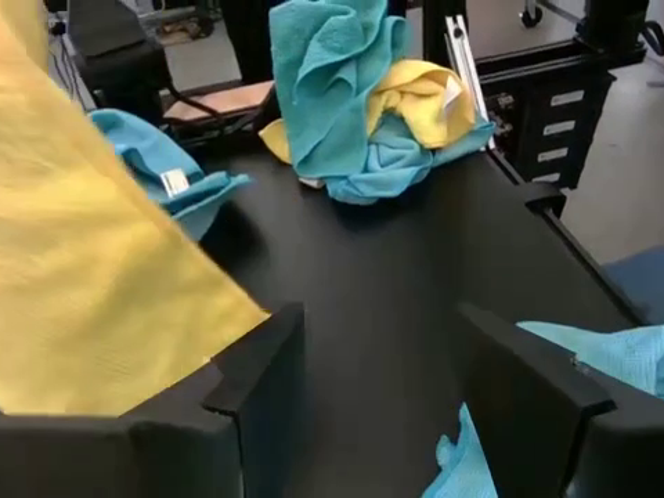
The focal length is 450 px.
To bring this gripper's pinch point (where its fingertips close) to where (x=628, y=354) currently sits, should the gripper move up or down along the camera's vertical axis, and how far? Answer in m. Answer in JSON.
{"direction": "down", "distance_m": 0.030}

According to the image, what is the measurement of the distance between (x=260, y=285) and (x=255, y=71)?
67.6cm

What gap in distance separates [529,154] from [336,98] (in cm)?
32.2

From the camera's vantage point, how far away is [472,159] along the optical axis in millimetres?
466

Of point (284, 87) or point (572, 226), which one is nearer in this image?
point (284, 87)

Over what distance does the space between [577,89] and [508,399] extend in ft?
2.026

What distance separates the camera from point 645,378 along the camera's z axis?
0.201 metres

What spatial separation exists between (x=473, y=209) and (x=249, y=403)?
1.253 feet

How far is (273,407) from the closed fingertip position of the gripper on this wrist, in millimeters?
42

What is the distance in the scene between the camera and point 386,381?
0.998 feet

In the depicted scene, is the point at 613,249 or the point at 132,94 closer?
the point at 132,94

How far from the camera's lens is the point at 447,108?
438 millimetres

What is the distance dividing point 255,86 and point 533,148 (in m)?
0.408

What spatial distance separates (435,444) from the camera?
27.0 cm

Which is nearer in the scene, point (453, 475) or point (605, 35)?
point (453, 475)

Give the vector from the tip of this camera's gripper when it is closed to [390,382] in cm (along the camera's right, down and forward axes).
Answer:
(2.8, 7.0, 19.4)

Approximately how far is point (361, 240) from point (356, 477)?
0.202 meters

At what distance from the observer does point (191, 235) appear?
418mm

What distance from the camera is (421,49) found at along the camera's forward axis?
52.1 cm

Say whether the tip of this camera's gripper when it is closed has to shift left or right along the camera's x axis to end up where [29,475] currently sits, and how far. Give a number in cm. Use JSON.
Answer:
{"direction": "left", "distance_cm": 3.6}

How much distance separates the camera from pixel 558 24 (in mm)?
2817

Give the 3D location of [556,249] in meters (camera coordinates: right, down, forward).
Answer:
(0.185, 0.001, 0.364)

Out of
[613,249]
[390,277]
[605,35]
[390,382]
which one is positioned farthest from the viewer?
[613,249]

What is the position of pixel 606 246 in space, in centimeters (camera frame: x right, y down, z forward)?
(87.8, -0.7, 140.8)

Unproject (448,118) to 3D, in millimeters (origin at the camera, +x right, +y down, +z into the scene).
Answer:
(116, -130, 444)

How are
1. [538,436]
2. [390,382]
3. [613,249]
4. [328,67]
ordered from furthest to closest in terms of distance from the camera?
[613,249], [328,67], [390,382], [538,436]

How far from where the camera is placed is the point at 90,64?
0.448 meters
